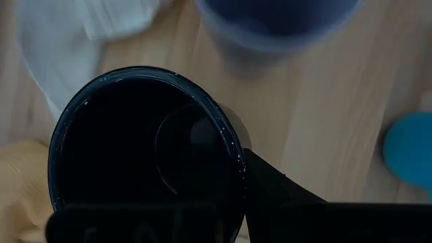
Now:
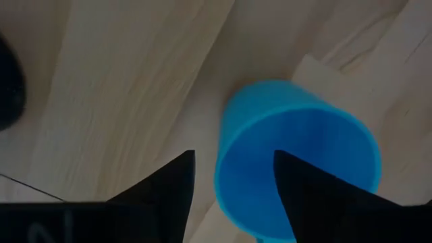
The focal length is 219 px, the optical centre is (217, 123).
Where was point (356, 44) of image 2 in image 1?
out of view
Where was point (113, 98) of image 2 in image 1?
[320, 150]
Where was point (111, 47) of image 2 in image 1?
[316, 116]
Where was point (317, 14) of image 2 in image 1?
[420, 63]
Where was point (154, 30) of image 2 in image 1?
[342, 98]
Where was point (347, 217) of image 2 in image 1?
on the gripper
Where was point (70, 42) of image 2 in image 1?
[289, 120]
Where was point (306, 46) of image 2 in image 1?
[420, 84]
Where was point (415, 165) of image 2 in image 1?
out of view
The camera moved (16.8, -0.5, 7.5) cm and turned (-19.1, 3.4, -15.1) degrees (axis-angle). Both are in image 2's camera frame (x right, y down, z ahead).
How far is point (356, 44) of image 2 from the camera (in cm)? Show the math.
In image 1: out of view, so can't triangulate
Depth by eye ≈ 17.7 cm
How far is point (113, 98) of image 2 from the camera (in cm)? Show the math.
In image 1: (320, 150)
Lens distortion: small
Without the rotation = (320, 150) rotated by (19.1, -3.4, 15.1) degrees = (303, 101)
Shift in x = 303 - 113 = 190 px
Pixels from centre = 303 - 217 = 86 px
Depth = (focal length · move right - pixels from centre · move ahead) / shift = (219 · 16.8 - 86 · 7.5) / 190 = (3679.2 - 645) / 190 = 3034.2 / 190 = 16.0 cm
